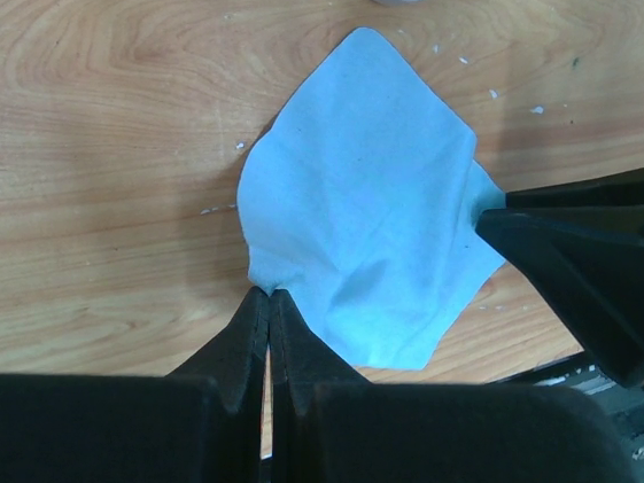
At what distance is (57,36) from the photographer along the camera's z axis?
0.446ft

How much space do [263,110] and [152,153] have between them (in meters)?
0.041

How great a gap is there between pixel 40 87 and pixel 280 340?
0.106m

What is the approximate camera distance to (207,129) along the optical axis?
16.3 centimetres

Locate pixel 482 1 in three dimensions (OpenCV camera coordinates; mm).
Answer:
(61, -92, 193)

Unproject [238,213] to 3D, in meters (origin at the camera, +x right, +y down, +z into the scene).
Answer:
(-0.031, -0.010, 0.178)

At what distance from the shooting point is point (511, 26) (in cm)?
20.3

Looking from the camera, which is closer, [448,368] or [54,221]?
[54,221]

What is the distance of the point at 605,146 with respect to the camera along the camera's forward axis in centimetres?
24.7

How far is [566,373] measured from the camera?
0.965 feet

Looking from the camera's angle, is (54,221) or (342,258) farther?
(342,258)

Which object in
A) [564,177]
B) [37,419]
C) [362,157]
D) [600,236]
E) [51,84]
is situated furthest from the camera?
[564,177]

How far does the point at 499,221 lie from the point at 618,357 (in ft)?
0.203

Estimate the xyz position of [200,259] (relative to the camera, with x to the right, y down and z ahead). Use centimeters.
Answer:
(-4.4, 0.7, 17.7)

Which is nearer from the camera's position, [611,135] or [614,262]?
[614,262]

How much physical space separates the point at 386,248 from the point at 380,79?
66 millimetres

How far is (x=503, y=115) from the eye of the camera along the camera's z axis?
21.5 cm

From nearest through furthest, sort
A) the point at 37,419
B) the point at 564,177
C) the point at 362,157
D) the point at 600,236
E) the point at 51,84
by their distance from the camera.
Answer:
the point at 37,419 < the point at 51,84 < the point at 600,236 < the point at 362,157 < the point at 564,177

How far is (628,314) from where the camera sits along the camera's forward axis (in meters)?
0.174

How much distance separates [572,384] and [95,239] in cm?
27.2

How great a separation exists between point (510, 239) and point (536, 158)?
0.161 ft

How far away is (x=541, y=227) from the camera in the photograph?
0.187 meters

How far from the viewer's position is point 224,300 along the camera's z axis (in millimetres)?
186
